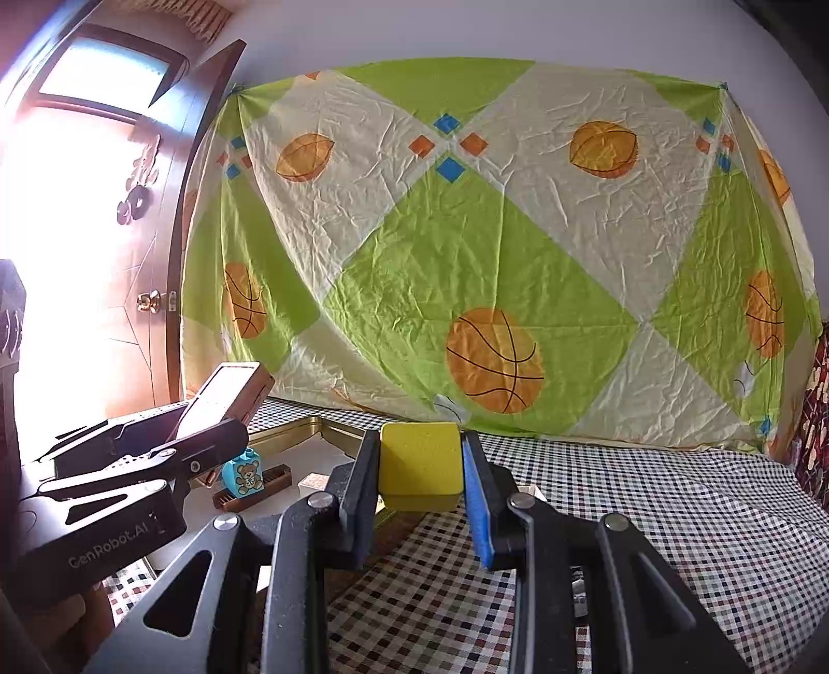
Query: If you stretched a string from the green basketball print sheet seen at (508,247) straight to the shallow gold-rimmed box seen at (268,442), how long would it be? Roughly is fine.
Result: 428 mm
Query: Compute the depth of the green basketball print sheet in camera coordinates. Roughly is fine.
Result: 449 mm
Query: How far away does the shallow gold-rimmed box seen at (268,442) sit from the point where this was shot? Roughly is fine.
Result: 346 mm
